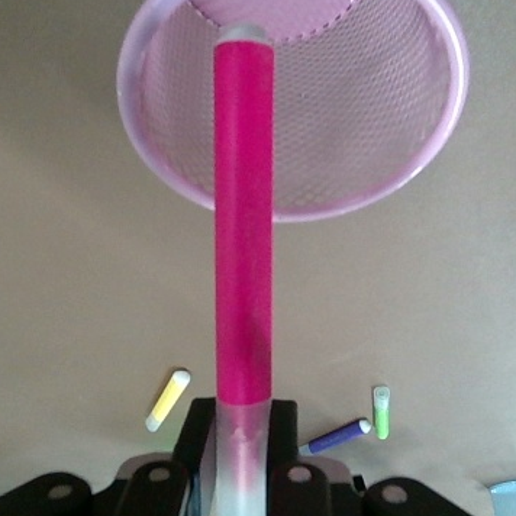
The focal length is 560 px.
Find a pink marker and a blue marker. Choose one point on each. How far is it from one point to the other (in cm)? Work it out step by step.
Pink marker: at (242, 61), depth ≈ 13.2 cm
Blue marker: at (347, 432), depth ≈ 63.9 cm
Offset across the image ≈ 27.3 cm
Depth offset = 63.9 − 13.2 = 50.7 cm
Straight-line distance = √(offset across the image² + depth offset²) = √(27.3² + 50.7²) = 57.6 cm
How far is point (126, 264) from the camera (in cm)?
36.2
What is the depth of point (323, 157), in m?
0.186
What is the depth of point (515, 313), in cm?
45.2
